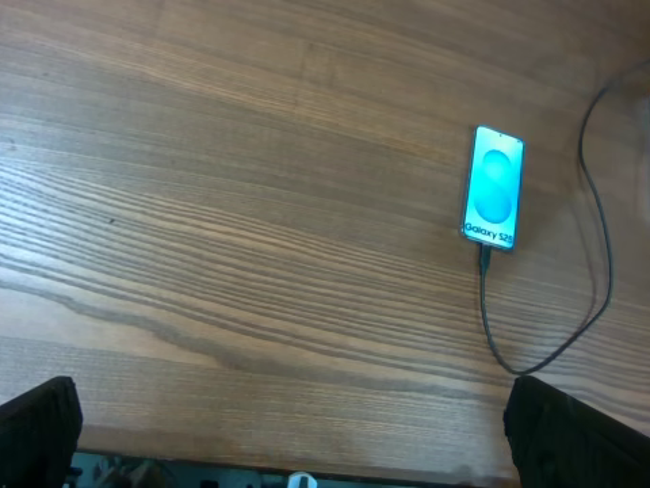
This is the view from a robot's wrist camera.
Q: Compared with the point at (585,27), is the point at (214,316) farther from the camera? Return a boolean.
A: false
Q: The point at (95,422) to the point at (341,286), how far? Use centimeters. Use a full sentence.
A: The point at (341,286) lies at a distance from the point at (95,422) of about 26 centimeters.
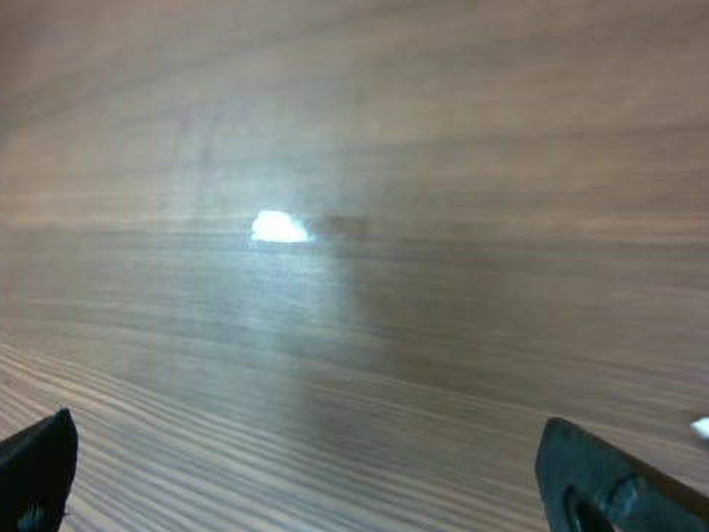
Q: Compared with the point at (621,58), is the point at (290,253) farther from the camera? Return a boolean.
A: true
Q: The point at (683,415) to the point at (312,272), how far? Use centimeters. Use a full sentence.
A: The point at (312,272) lies at a distance from the point at (683,415) of about 20 centimeters.
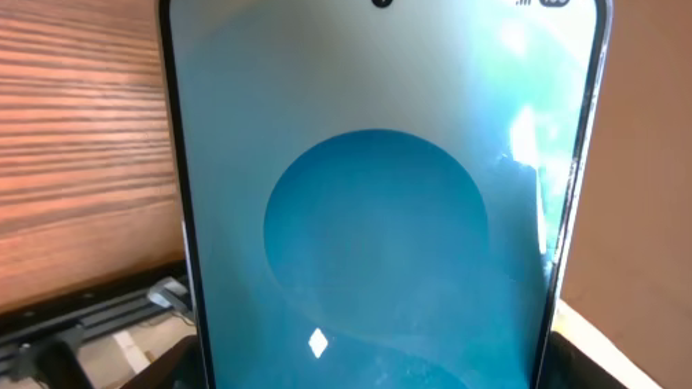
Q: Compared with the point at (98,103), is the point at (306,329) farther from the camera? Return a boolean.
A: false
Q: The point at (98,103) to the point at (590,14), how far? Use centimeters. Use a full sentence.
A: The point at (590,14) lies at a distance from the point at (98,103) of about 27 centimeters.
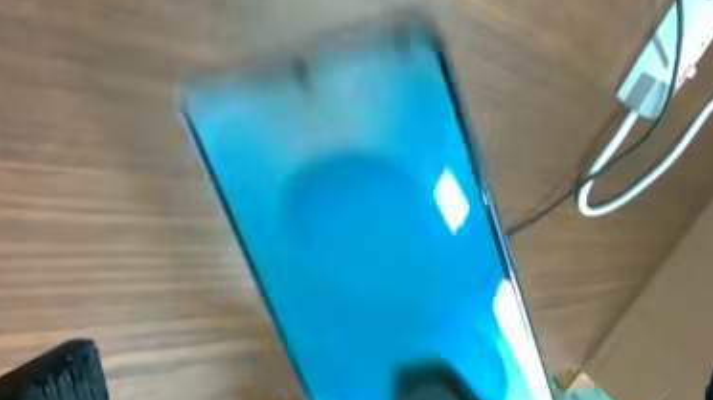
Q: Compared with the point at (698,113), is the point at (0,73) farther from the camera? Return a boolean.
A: false
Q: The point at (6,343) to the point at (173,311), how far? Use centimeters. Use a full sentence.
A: The point at (173,311) lies at a distance from the point at (6,343) of about 8 centimeters.
